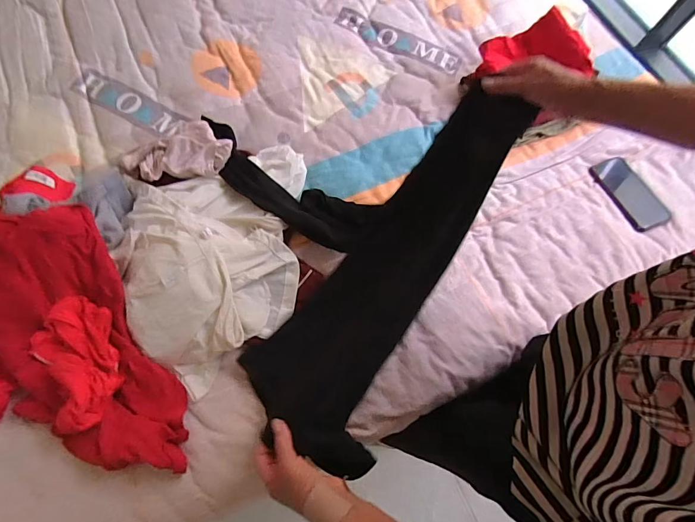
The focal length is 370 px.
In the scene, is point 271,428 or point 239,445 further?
point 239,445

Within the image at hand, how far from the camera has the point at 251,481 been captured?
0.521 m

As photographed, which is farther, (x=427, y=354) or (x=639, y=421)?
(x=427, y=354)

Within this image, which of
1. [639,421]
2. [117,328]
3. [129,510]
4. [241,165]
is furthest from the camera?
[241,165]

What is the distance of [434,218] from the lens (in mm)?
543

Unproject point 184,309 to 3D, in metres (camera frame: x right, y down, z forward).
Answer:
(-0.243, 0.071, 0.551)

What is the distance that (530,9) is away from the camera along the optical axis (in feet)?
3.034

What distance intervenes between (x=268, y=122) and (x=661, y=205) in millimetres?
806

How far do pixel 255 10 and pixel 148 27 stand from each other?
24.3 cm

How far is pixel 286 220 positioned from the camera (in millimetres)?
629

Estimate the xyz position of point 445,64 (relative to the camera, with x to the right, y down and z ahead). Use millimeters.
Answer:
(223, -447, 846)

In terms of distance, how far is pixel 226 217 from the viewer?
2.052 feet

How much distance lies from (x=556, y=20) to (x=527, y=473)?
80.6 centimetres

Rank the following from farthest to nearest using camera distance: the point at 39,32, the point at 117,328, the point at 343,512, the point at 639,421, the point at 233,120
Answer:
the point at 39,32 > the point at 233,120 > the point at 117,328 > the point at 343,512 > the point at 639,421

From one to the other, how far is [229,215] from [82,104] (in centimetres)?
43.6

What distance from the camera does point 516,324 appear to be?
62.7cm

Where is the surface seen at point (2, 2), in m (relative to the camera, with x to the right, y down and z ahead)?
(-0.807, -0.604, 0.867)

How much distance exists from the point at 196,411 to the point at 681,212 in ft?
3.156

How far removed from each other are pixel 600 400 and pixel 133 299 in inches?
23.05

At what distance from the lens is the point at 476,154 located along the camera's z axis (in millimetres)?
514

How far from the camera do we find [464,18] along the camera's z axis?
0.900 m

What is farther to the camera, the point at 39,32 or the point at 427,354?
the point at 39,32

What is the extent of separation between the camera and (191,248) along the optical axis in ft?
1.891
